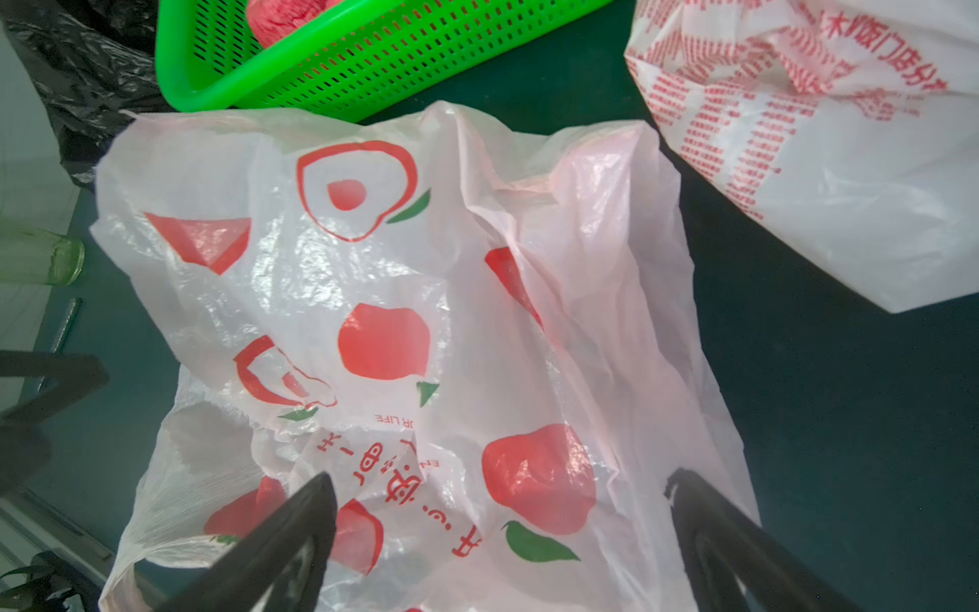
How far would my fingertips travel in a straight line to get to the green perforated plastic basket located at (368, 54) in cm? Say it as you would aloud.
twenty-seven centimetres
